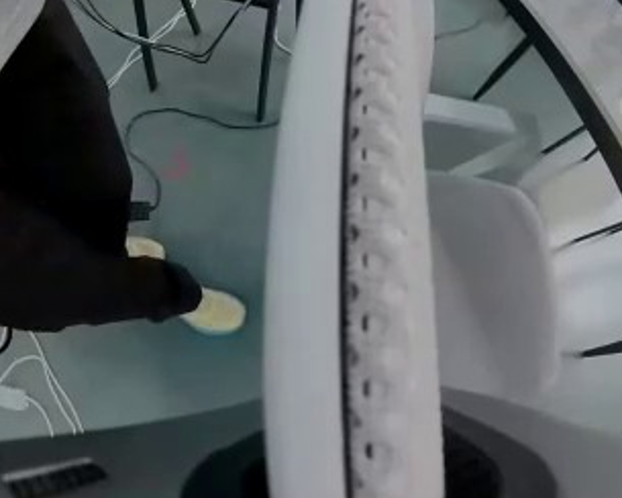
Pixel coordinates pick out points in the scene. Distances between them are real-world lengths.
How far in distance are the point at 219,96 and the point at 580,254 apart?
1606mm

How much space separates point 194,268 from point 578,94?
93.8 cm

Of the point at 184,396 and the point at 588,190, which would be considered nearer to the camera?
the point at 184,396

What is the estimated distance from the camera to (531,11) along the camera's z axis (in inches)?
11.86

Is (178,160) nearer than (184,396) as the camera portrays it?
No

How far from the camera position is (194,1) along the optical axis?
1158 mm

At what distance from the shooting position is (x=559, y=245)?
1038 mm

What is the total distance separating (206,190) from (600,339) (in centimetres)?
161.4

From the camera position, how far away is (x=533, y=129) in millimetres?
1210

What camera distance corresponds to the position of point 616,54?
30.4 centimetres

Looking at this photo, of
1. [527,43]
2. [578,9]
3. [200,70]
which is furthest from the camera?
[200,70]

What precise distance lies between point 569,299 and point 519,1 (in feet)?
3.807

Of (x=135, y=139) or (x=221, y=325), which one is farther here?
(x=135, y=139)

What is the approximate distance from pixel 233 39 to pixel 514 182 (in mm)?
1329

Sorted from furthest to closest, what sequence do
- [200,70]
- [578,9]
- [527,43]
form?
[200,70] → [527,43] → [578,9]

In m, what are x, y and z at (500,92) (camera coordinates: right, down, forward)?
(0.938, -0.806, 1.257)

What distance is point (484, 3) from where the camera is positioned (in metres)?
1.519

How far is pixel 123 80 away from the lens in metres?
1.017

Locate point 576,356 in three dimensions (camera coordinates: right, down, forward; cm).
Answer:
(101.6, 45.1, 90.2)

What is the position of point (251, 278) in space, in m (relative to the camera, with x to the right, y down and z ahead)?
(-0.167, 0.083, 0.881)

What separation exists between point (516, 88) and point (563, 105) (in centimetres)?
36.3

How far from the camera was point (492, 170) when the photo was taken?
1.124 metres

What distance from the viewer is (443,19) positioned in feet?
4.578
